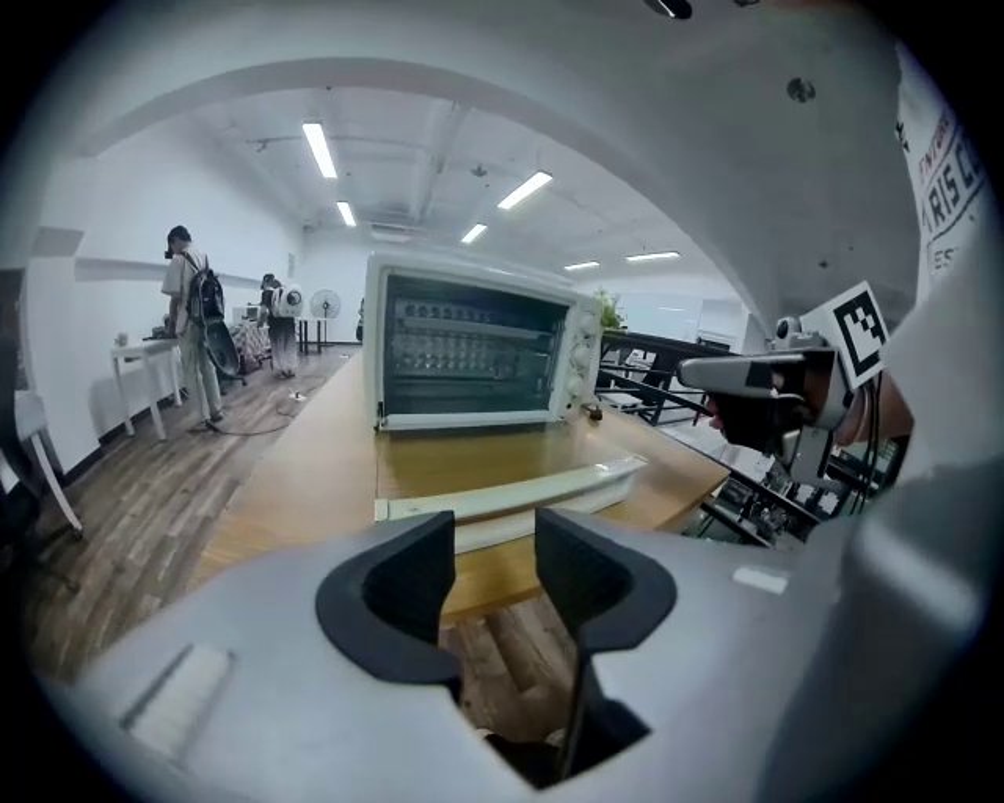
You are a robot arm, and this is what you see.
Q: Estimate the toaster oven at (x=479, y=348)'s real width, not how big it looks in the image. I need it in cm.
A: 25.2
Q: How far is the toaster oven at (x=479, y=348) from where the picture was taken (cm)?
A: 40.1
